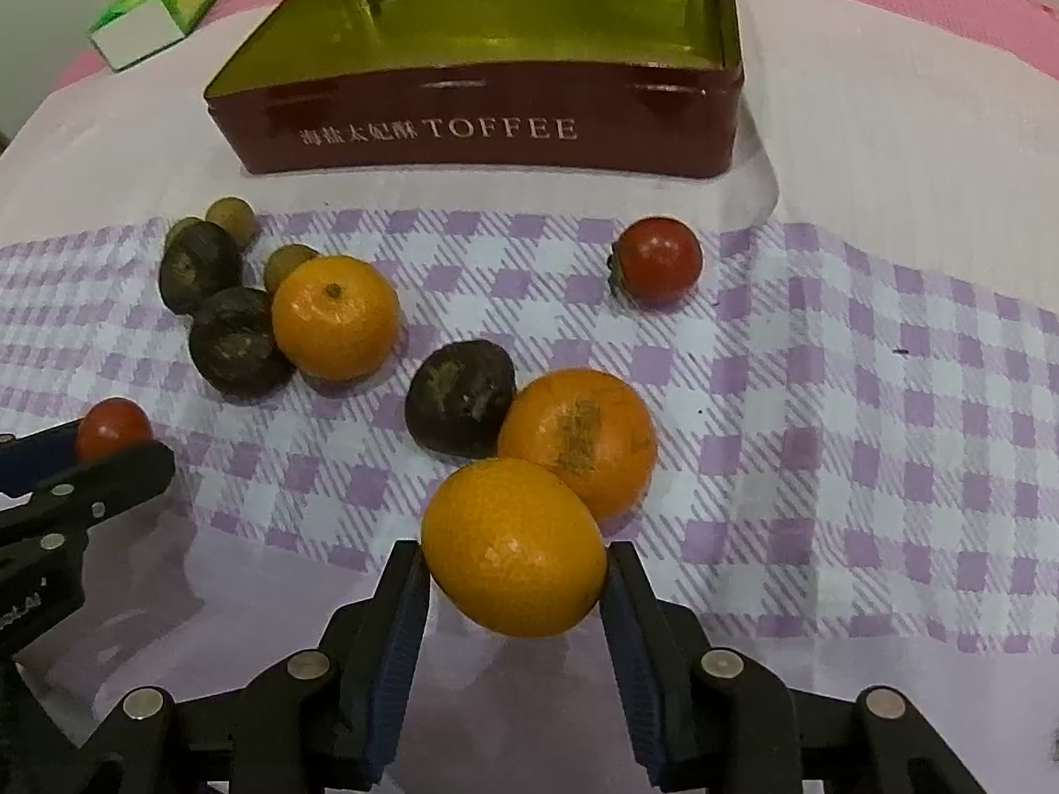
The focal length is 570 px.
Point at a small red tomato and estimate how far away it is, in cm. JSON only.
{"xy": [657, 259], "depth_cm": 16.4}
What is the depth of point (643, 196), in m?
0.201
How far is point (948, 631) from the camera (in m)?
0.121
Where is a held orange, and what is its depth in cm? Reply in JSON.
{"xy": [513, 548], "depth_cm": 10.1}
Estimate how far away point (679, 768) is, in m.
0.063
